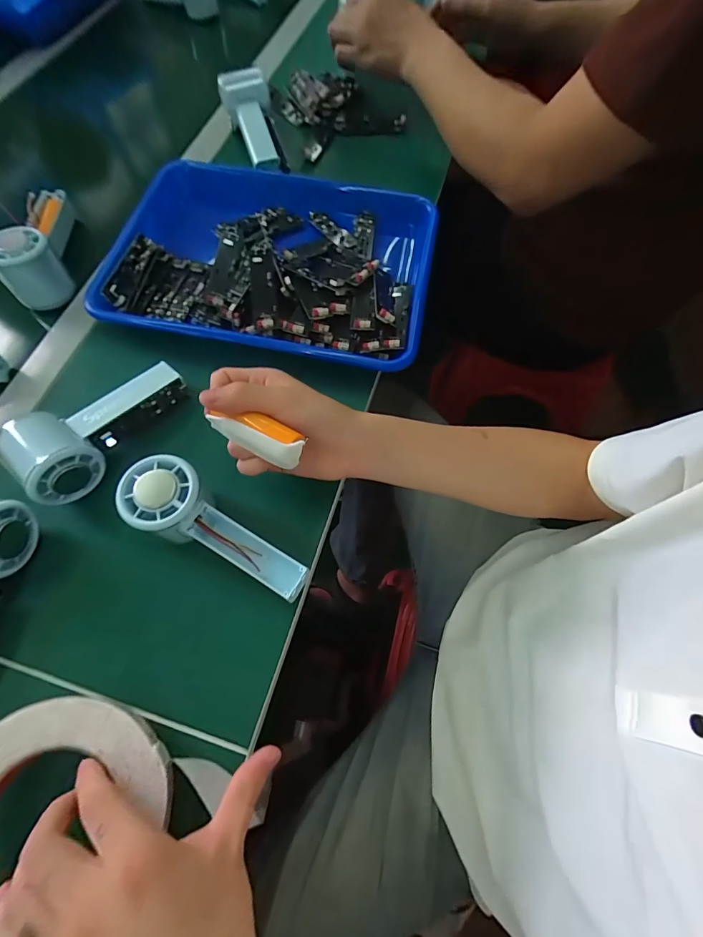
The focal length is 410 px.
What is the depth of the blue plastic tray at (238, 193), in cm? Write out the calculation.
Opposite edges: (101, 262), (424, 316)
Actual size ≈ 37.2 cm
Size in pixels = √((424 − 101)² + (316 − 262)²) = 327 px
Distance = focal length × actual size / size in pixels = 410 × 37.2 / 327 = 46.6 cm
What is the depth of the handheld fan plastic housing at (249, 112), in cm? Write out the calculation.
Opposite edges: (239, 69), (258, 168)
Actual size ≈ 13.0 cm
Size in pixels = √((258 − 239)² + (168 − 69)²) = 101 px
Distance = focal length × actual size / size in pixels = 410 × 13.0 / 101 = 52.8 cm
